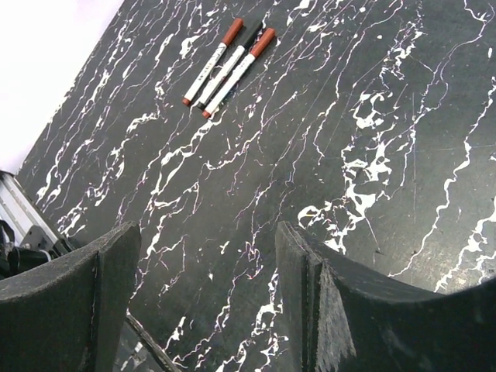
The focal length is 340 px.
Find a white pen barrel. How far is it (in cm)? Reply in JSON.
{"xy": [249, 58], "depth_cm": 44.0}
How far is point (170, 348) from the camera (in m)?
0.359
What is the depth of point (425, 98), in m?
0.312
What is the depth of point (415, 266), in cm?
27.2
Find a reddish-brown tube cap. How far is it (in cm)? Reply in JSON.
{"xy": [270, 32], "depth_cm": 42.7}
